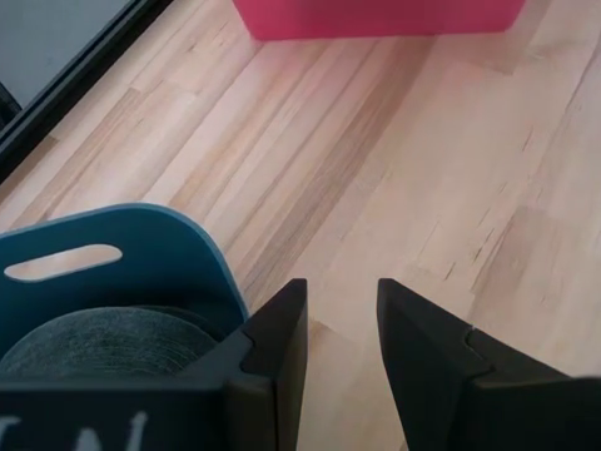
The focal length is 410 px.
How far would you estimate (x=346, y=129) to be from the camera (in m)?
0.328

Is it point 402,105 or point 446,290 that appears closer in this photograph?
point 446,290

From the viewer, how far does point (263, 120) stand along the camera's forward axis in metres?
0.345

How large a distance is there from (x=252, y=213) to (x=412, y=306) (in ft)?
0.772

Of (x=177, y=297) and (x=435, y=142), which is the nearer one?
(x=177, y=297)

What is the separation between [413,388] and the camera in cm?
7.9

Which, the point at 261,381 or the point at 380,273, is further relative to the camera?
the point at 380,273

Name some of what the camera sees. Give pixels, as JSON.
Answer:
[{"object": "grey hat", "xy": [103, 338]}]

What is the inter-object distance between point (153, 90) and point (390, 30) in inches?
8.78

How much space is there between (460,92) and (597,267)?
6.46 inches

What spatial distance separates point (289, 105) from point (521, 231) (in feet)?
0.675

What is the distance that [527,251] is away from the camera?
0.265 meters

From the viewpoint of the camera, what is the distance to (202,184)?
1.081 feet

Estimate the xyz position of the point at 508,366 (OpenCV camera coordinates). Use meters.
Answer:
(0.031, 0.021, 0.060)

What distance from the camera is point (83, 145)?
0.369m

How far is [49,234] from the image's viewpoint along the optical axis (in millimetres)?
190

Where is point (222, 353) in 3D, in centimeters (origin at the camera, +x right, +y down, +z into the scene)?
(-1.3, 2.1, 6.6)

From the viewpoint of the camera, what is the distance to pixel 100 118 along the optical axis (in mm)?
380
